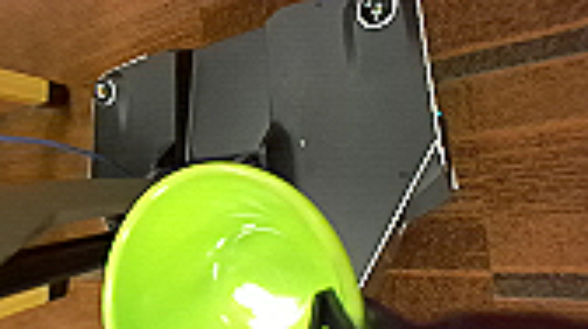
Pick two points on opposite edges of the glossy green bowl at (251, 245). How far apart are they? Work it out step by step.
Physical span ≈ 10.0 cm
Opposite edges: (113, 245), (341, 245)
Span in pixels = 341 − 113 = 228 px
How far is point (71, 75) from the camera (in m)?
1.106
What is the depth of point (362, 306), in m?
0.121
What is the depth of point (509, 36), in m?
0.611
